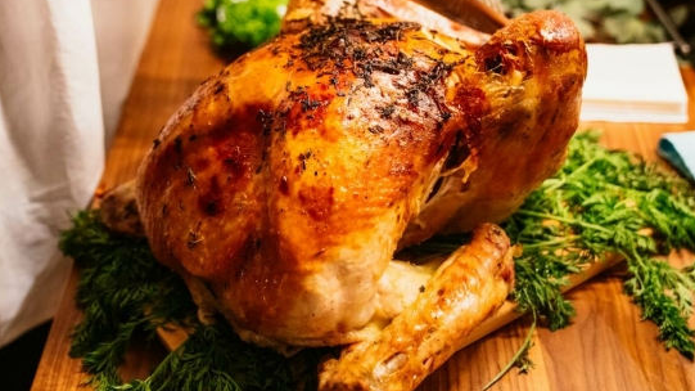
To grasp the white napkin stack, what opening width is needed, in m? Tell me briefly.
The white napkin stack is approximately 0.10 meters in width.
